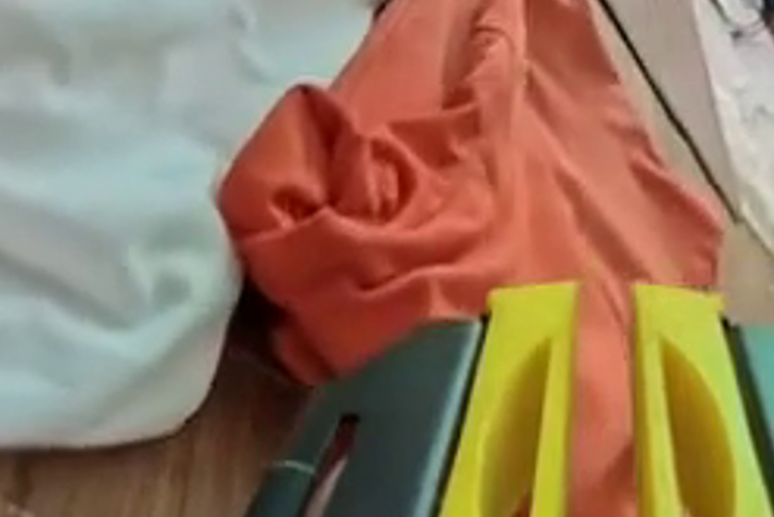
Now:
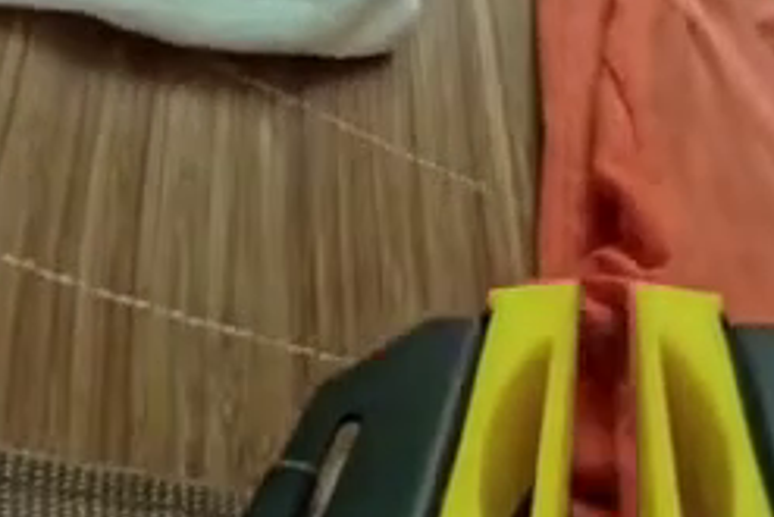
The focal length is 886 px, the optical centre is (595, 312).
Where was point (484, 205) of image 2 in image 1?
out of view
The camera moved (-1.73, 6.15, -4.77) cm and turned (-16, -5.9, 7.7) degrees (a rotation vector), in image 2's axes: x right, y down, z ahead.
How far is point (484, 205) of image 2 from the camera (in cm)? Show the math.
Same point in image 1: out of view, so can't triangulate
Depth ≈ 25.7 cm
